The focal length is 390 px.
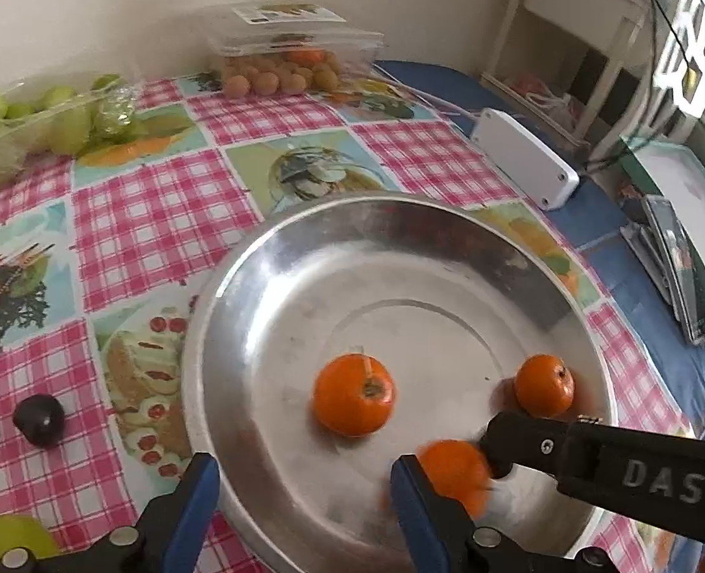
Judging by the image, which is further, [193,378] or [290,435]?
[290,435]

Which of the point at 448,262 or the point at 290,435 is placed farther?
the point at 448,262

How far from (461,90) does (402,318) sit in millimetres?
435

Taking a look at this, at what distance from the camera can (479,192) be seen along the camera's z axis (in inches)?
12.83

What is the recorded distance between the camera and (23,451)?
0.416ft

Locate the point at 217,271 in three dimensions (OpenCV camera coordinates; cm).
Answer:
(-6.3, -0.8, 17.5)

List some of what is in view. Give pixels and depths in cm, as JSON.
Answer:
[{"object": "plums", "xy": [39, 420], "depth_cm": 12.4}]

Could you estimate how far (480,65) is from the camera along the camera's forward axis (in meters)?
0.593

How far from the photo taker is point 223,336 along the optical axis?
16.7 cm

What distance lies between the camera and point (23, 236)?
0.666ft

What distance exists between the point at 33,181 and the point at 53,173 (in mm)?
19

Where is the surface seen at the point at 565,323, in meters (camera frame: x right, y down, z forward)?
(0.136, 0.017, 0.220)

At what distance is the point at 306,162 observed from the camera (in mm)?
295

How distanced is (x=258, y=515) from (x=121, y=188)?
243mm

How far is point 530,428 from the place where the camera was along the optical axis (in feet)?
0.433

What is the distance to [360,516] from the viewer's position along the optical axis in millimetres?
150

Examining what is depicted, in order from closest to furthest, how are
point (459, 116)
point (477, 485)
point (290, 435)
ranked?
1. point (477, 485)
2. point (290, 435)
3. point (459, 116)

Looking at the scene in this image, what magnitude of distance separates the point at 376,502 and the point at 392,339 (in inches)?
3.47
